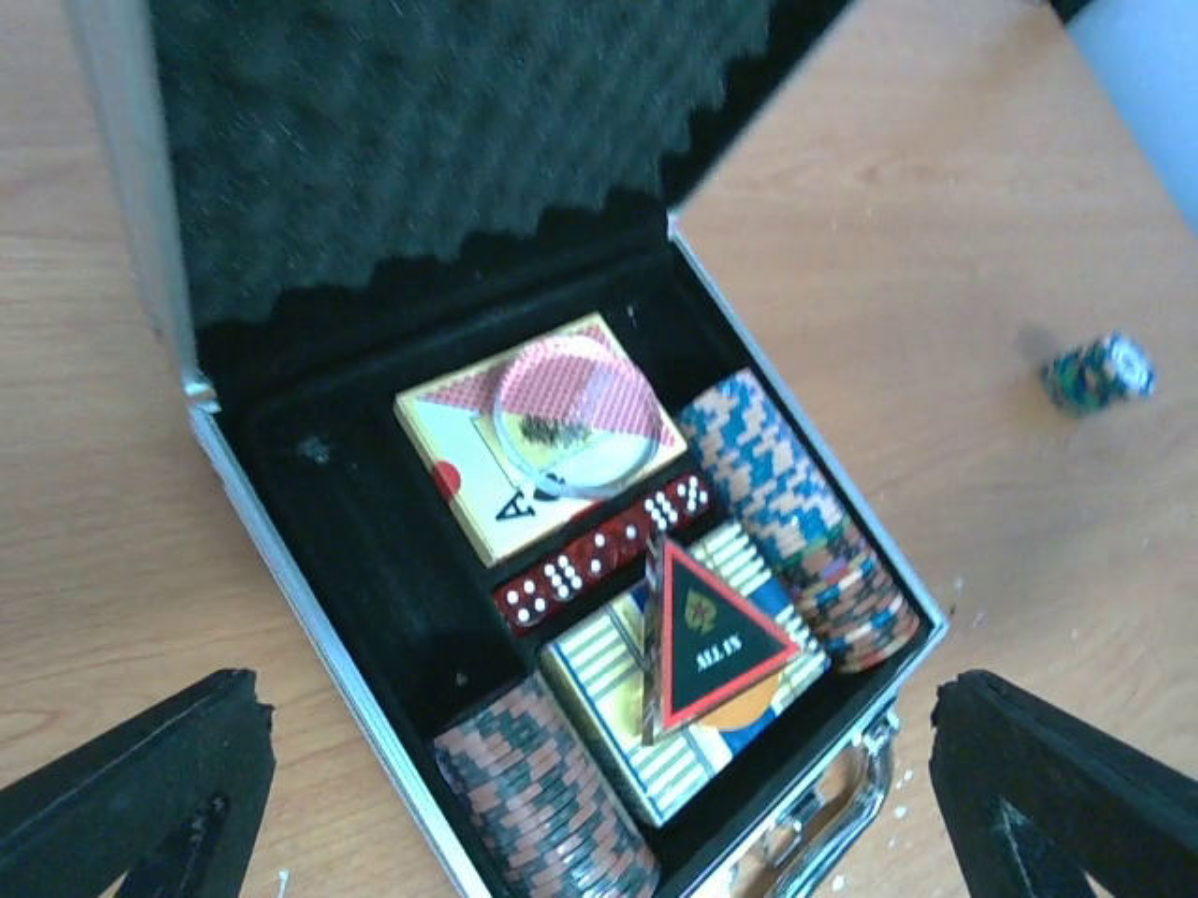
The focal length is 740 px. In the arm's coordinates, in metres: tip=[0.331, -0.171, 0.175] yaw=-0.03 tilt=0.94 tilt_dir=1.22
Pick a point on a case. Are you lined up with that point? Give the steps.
Case: pixel (377, 191)
Where the gripper would land, going straight down: (418, 760)
Gap right in the picture: about -0.037 m
Gap up in the picture: about 0.142 m
Picture right, in the arm's axes = (cos(yaw), sin(yaw)) = (cos(-0.03), sin(-0.03)) = (1.000, -0.030)
Picture up, in the arm's axes = (-sin(yaw), cos(yaw)) = (0.030, 1.000)
Move = gap right * picture right + gap up * picture up = -0.037 * (1.000, -0.030) + 0.142 * (0.030, 1.000) = (-0.033, 0.143) m
Target = tip + move = (0.331, -0.171) + (-0.033, 0.143) = (0.298, -0.028) m
Length of the move = sqrt((-0.033)^2 + 0.143^2) = 0.147 m
Lined up (within 0.02 m)? 0.147 >= 0.02, so no
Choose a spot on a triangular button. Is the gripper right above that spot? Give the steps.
Triangular button: pixel (714, 646)
Where the gripper would land, going straight down: (418, 760)
Gap right in the picture: about 0.090 m
Gap up in the picture: about 0.036 m
Picture right, in the arm's axes = (cos(yaw), sin(yaw)) = (cos(-0.03), sin(-0.03)) = (1.000, -0.030)
Picture up, in the arm's axes = (-sin(yaw), cos(yaw)) = (0.030, 1.000)
Move = gap right * picture right + gap up * picture up = 0.090 * (1.000, -0.030) + 0.036 * (0.030, 1.000) = (0.091, 0.033) m
Target = tip + move = (0.331, -0.171) + (0.091, 0.033) = (0.422, -0.138) m
Length of the move = sqrt(0.091^2 + 0.033^2) = 0.097 m
Lined up (within 0.02 m)? 0.097 >= 0.02, so no
